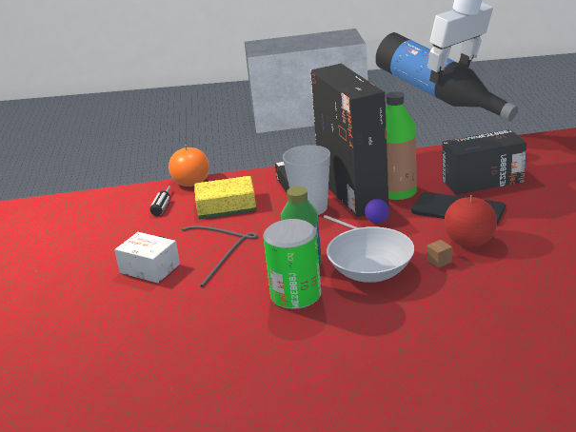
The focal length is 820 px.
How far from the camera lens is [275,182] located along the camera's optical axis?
59.52 inches

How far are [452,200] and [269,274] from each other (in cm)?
39.4

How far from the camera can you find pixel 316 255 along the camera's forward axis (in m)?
1.138

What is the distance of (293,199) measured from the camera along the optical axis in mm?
1194

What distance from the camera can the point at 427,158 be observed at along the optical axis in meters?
1.542

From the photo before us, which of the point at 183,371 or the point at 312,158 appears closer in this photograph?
the point at 183,371

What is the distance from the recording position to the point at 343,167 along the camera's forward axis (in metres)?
1.372

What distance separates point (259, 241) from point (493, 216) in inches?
14.70

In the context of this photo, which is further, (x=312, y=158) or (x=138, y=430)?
(x=312, y=158)

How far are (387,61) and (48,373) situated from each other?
0.889m

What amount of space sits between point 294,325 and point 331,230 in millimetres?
258

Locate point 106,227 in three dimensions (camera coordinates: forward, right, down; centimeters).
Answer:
(141.7, -31.5, 2.1)

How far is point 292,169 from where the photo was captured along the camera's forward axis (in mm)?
1342

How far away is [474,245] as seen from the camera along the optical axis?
1.234m

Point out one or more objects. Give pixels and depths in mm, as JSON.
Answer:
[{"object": "can", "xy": [292, 264], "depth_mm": 1116}, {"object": "bottle", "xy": [452, 80], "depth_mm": 1509}, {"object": "box", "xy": [351, 135], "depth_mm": 1300}]

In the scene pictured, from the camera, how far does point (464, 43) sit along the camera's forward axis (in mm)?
1546

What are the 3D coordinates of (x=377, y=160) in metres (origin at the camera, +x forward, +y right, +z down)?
(1.334, 0.146, -0.091)

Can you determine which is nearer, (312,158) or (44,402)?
(44,402)
